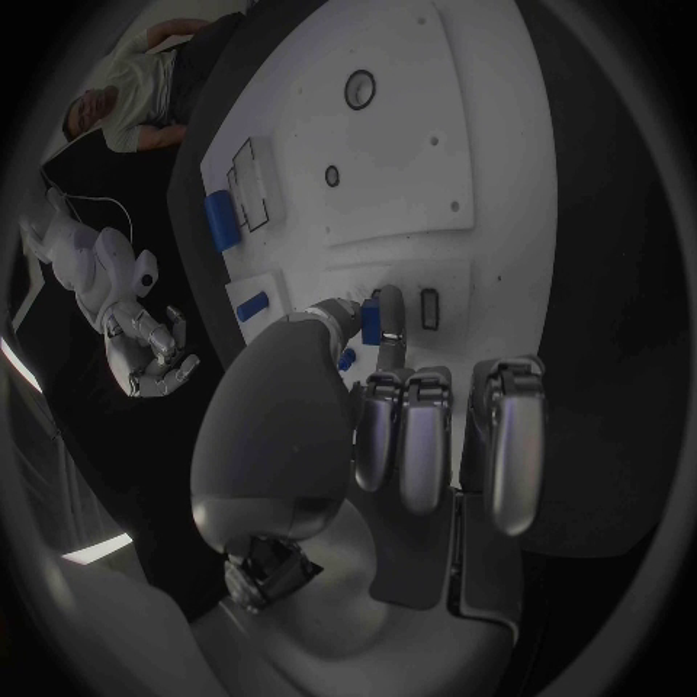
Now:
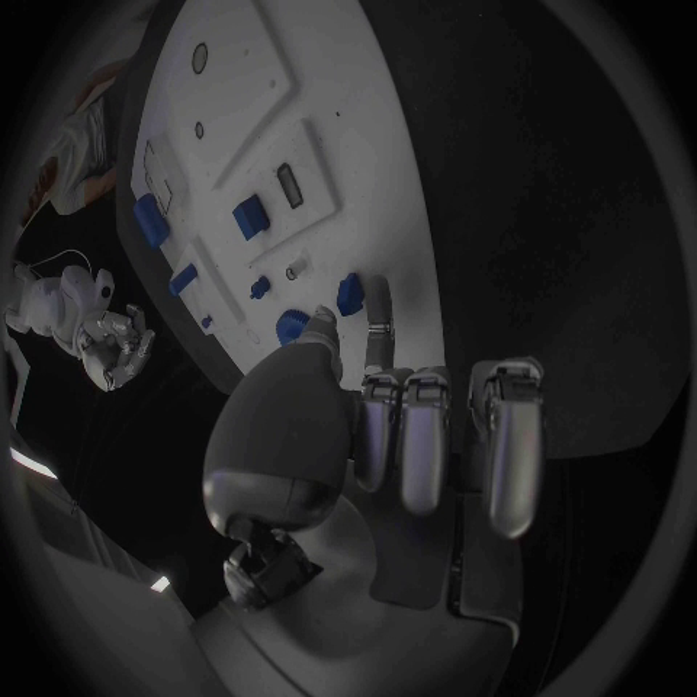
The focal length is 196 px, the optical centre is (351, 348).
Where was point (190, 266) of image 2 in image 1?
[262, 294]
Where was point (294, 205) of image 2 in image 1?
[426, 328]
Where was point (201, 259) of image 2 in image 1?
[279, 295]
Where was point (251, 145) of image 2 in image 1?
[396, 238]
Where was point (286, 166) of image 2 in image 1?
[435, 293]
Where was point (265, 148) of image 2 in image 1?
[411, 252]
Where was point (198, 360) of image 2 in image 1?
[221, 357]
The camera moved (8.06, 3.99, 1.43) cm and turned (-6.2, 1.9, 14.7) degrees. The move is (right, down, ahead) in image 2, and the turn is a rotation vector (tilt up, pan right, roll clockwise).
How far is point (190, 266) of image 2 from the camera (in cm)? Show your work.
In image 1: (262, 294)
Lens distortion: too large to triangulate
Depth by eye ≈ 19.0 cm
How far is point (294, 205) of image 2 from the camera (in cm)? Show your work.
In image 1: (426, 328)
Lens distortion: too large to triangulate
Depth by eye ≈ 11.7 cm
